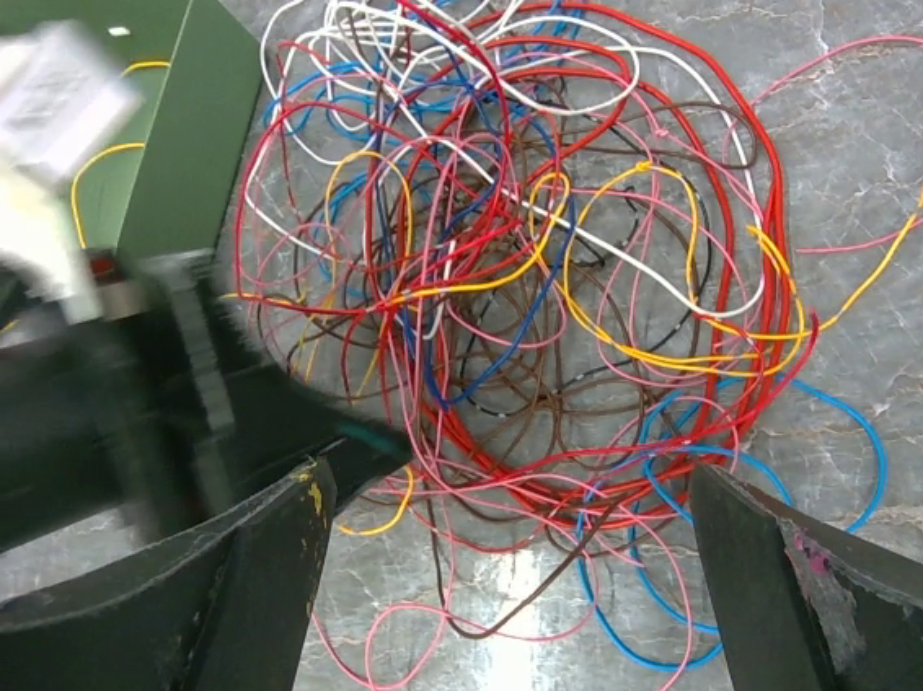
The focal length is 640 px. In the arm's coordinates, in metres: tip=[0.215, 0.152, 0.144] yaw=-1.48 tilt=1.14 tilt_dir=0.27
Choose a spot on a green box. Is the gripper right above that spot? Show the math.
Green box: pixel (157, 199)
Where the gripper would land: (624, 510)
Offset right in the image: about -0.230 m
Offset up in the image: about 0.167 m
Image right, in the arm's axes = (cos(yaw), sin(yaw)) = (cos(-1.48), sin(-1.48)) = (0.091, -0.996)
Image up, in the arm's axes = (-sin(yaw), cos(yaw)) = (0.996, 0.091)
Move = offset right * image right + offset up * image up = -0.230 * (0.091, -0.996) + 0.167 * (0.996, 0.091) = (0.145, 0.244) m
Target = tip + move = (0.215, 0.152) + (0.145, 0.244) = (0.360, 0.396) m
Distance to move = sqrt(0.145^2 + 0.244^2) = 0.284 m
Lined up (within 0.02 m)? 0.284 >= 0.02, so no
